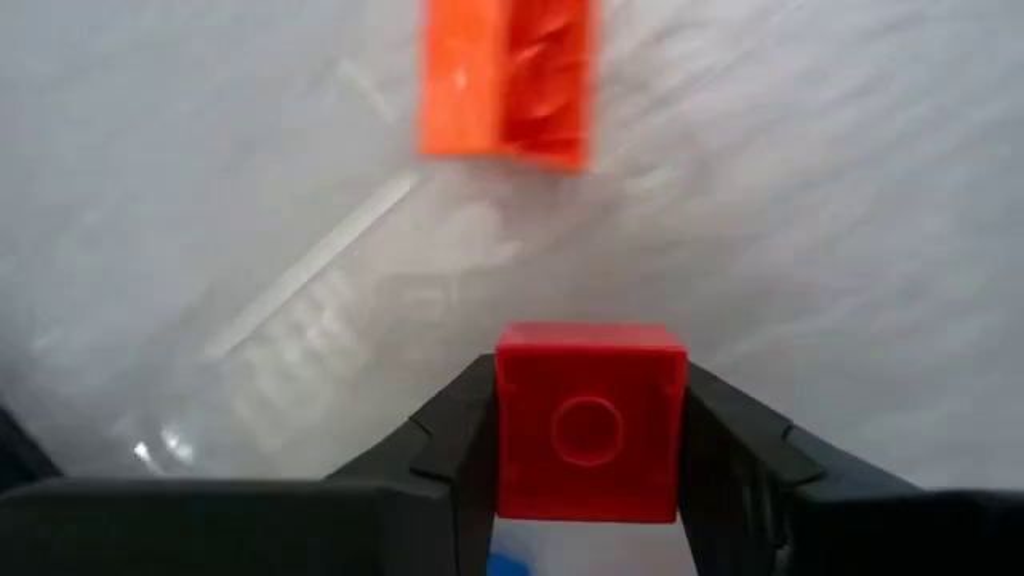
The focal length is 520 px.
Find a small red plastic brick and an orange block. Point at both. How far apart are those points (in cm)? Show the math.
Small red plastic brick: pixel (592, 376), depth ≈ 8.5 cm
Orange block: pixel (509, 47), depth ≈ 9.3 cm
Offset across the image ≈ 5.9 cm
Depth offset = 9.3 - 8.5 = 0.8 cm
Total distance = √(offset across the image² + depth offset²) = √(5.9² + 0.8²) = 6.0 cm
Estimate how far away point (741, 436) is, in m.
0.068
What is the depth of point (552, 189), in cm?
12.5
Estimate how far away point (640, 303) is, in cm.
12.8
